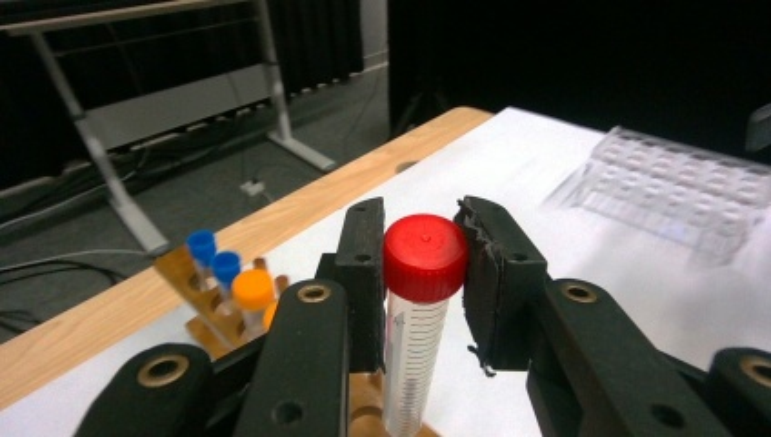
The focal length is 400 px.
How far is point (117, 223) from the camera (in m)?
1.486
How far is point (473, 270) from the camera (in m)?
0.091
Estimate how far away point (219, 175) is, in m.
1.721
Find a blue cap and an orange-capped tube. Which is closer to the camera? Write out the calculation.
Blue cap: pixel (202, 244), depth ≈ 24.1 cm
Orange-capped tube: pixel (253, 283), depth ≈ 20.5 cm
Comparison: 20.5 < 24.1
Closer: orange-capped tube
